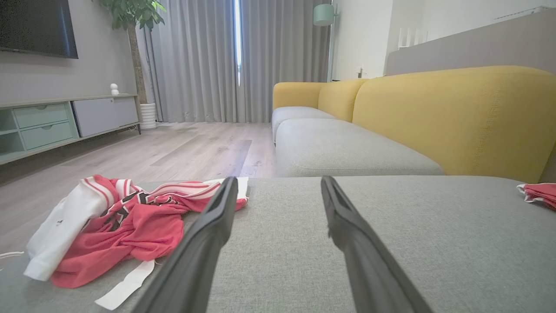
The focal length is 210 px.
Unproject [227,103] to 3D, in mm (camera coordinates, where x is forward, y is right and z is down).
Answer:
(3670, -882, -1077)

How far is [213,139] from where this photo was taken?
96.97 inches

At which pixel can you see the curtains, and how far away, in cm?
(195,61), 341.8 cm

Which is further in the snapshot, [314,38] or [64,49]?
[314,38]

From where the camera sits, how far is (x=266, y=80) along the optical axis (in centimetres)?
357.3

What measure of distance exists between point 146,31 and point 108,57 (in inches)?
40.68

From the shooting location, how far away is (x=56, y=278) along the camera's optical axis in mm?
222

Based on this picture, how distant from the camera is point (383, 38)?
1797 mm

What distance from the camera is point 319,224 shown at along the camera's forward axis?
12.50 inches

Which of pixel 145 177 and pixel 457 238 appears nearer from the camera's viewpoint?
pixel 457 238

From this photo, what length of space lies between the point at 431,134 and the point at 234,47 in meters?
3.373

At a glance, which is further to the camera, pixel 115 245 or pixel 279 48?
pixel 279 48

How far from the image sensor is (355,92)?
170.5 centimetres

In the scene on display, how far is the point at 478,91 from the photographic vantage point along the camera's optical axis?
2.176ft

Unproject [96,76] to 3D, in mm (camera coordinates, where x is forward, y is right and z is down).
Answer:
(2345, -2092, -1029)

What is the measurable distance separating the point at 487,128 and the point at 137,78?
3.584 m

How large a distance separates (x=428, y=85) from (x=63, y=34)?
2.940 metres

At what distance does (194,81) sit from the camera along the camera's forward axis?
11.565 ft
